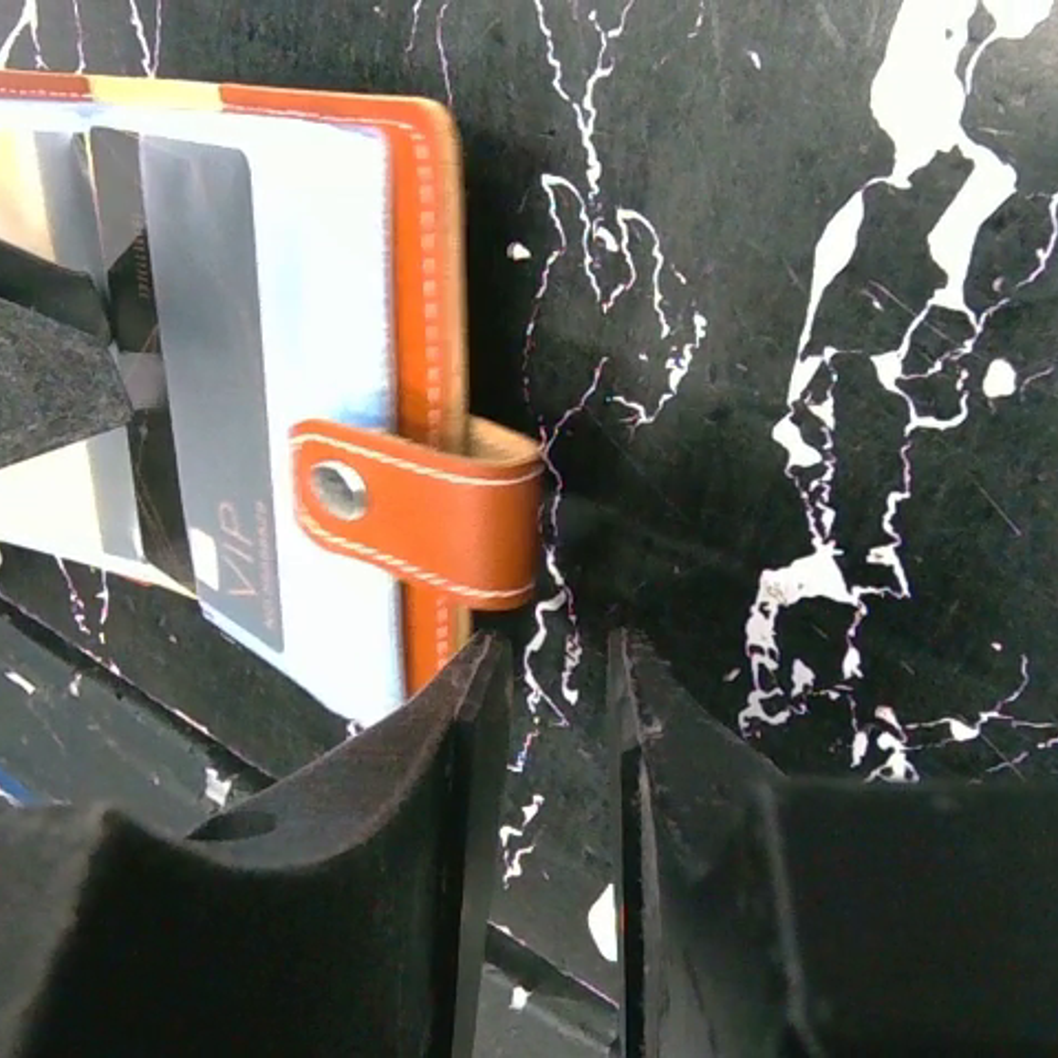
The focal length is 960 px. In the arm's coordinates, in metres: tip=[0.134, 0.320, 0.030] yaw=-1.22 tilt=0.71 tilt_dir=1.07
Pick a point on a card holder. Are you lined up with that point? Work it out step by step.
Card holder: at (391, 534)
Going straight down, the gripper lands at: (603, 613)
Offset right in the picture ≈ -0.022 m
Offset up in the picture ≈ 0.020 m
Picture right, in the arm's axes = (cos(yaw), sin(yaw)) = (cos(-1.22), sin(-1.22)) = (0.344, -0.939)
Picture up, in the arm's axes = (-sin(yaw), cos(yaw)) = (0.939, 0.344)
Move = offset right × picture right + offset up × picture up = -0.022 × (0.344, -0.939) + 0.020 × (0.939, 0.344) = (0.011, 0.028) m
Goal = tip + move = (0.134, 0.320) + (0.011, 0.028) = (0.145, 0.348) m
Length of the move = √(0.011² + 0.028²) = 0.030 m
Lined up (within 0.02 m)? 0.030 ≥ 0.02, so no
